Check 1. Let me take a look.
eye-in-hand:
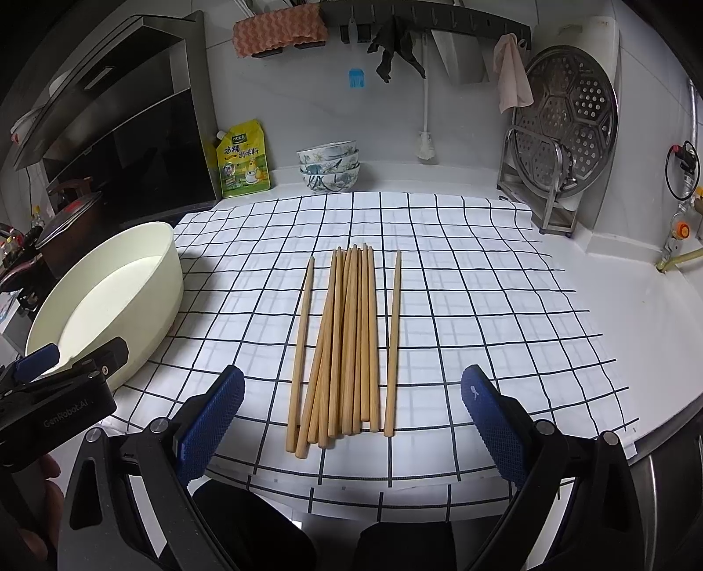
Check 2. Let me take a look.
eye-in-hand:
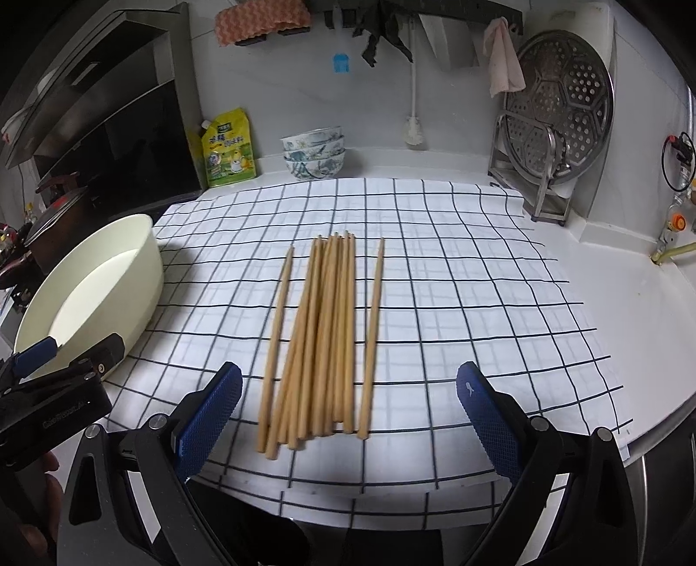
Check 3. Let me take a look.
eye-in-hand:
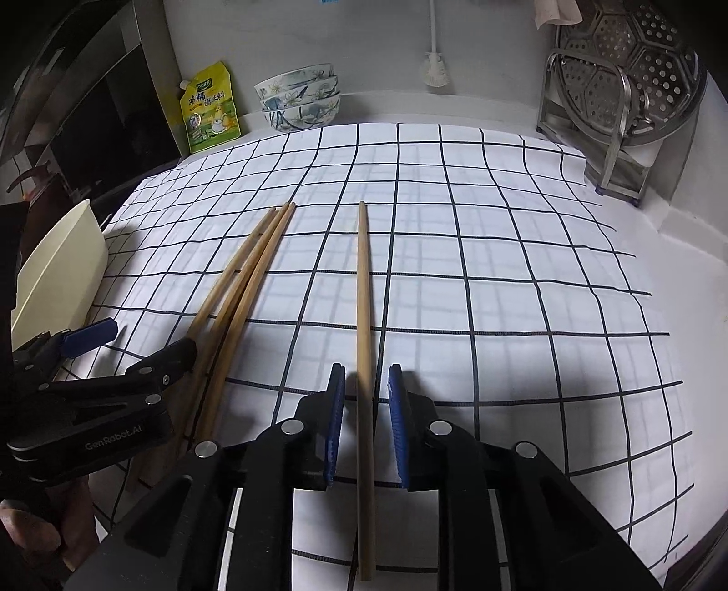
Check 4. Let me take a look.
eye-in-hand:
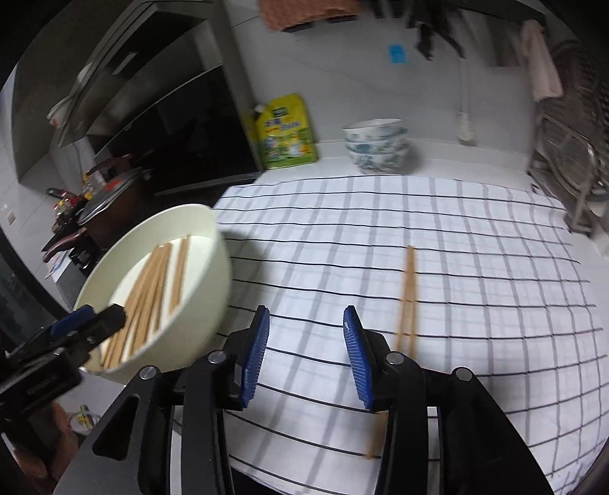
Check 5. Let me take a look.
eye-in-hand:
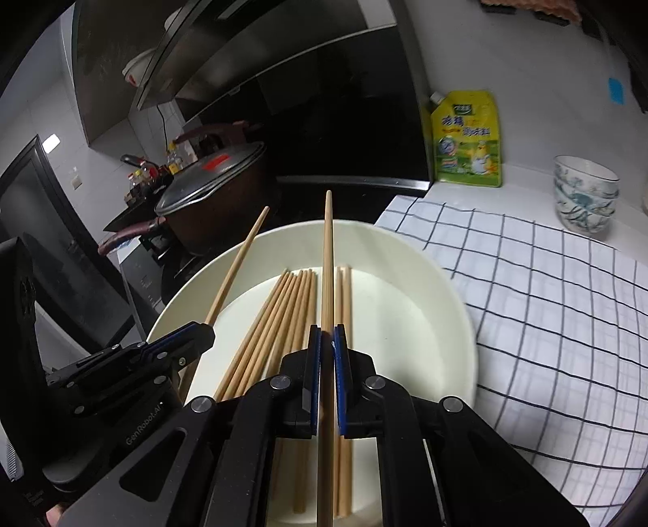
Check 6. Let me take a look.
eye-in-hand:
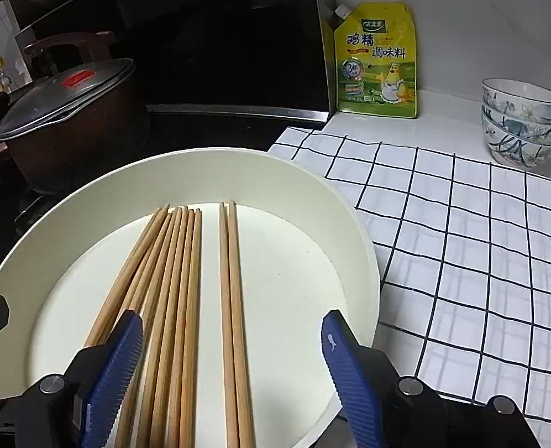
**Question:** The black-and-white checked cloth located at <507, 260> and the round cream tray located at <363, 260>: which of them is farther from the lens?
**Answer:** It's the black-and-white checked cloth.

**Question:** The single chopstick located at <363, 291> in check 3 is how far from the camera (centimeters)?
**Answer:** Maybe 15.9 cm.

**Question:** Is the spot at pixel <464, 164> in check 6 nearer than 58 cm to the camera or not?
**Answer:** yes

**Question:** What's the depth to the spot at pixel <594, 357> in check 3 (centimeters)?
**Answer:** It's about 11.8 cm away.

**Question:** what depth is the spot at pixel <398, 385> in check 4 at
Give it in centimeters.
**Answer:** It's roughly 6.1 cm from the lens.

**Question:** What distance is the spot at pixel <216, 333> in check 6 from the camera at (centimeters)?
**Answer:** Around 22.3 cm.

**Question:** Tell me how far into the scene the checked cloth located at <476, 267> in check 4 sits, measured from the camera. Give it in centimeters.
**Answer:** 22.7 cm.

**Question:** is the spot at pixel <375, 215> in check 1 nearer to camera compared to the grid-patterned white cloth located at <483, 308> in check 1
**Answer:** no

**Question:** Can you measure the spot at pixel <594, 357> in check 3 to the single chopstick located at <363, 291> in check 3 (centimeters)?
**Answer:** 14.2 cm or so.

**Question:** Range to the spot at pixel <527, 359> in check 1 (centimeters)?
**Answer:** The spot at pixel <527, 359> in check 1 sits about 21.2 cm away.

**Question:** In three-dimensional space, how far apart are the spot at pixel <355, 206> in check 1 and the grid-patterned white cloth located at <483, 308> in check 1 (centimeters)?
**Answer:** I'd say 27.2 cm.

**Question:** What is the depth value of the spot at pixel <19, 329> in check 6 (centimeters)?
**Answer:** Somewhere near 21.6 cm.

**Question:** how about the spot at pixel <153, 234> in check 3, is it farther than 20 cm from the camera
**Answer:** yes

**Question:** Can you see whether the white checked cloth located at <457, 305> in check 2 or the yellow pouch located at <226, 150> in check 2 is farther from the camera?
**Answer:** That would be the yellow pouch.

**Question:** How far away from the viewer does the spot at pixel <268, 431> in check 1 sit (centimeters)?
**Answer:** I'd estimate 18.2 cm.

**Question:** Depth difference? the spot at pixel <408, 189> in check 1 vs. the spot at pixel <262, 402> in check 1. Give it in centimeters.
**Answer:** It's 32.3 cm farther away.

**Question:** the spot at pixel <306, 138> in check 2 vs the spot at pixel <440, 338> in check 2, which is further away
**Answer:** Looks like the spot at pixel <306, 138> in check 2.

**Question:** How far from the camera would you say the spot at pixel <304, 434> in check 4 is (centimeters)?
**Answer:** It's roughly 15.6 cm from the lens.

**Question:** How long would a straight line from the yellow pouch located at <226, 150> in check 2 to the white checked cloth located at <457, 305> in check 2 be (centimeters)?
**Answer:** Roughly 57.2 cm in a straight line.

